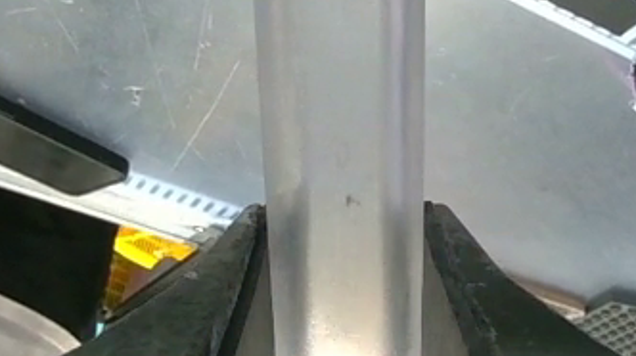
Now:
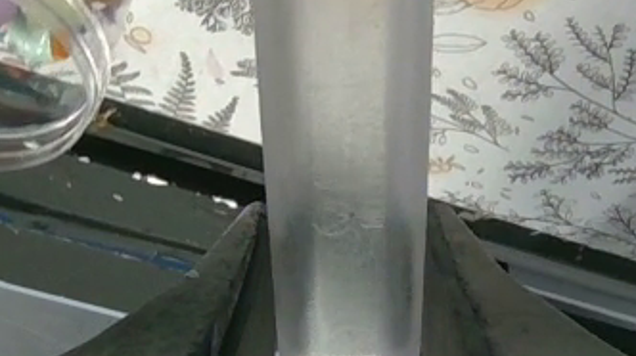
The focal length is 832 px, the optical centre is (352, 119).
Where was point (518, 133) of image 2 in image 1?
out of view
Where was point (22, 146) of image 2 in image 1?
out of view
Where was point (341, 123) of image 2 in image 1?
moved
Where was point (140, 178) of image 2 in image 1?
out of view
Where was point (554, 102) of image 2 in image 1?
out of view
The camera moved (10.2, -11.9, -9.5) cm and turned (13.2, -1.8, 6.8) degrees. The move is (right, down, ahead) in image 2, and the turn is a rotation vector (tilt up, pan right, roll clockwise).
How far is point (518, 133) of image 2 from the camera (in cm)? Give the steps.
Same point in image 1: out of view, so can't triangulate
Depth by eye ~ 32.0 cm
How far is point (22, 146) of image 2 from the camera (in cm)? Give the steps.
Same point in image 1: out of view, so can't triangulate
Depth by eye ~ 25.3 cm
